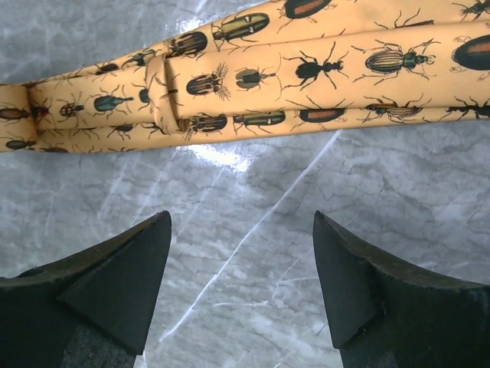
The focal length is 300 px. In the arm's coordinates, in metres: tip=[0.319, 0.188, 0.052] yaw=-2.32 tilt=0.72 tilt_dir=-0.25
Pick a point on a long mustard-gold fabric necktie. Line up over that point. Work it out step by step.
Long mustard-gold fabric necktie: pixel (289, 67)
Where the gripper would land: (268, 196)
Gap right in the image: about 0.014 m
Gap up in the image: about 0.073 m
Image right, in the arm's axes = (cos(yaw), sin(yaw)) = (cos(-2.32), sin(-2.32)) = (-0.681, -0.732)
Image up, in the arm's axes = (-sin(yaw), cos(yaw)) = (0.732, -0.681)
Move = gap right * image right + gap up * image up = 0.014 * (-0.681, -0.732) + 0.073 * (0.732, -0.681) = (0.044, -0.060) m
Goal = tip + move = (0.319, 0.188) + (0.044, -0.060) = (0.363, 0.128) m
Distance to move = sqrt(0.044^2 + (-0.060)^2) = 0.074 m
Already lined up (within 0.02 m)? 0.074 >= 0.02, so no
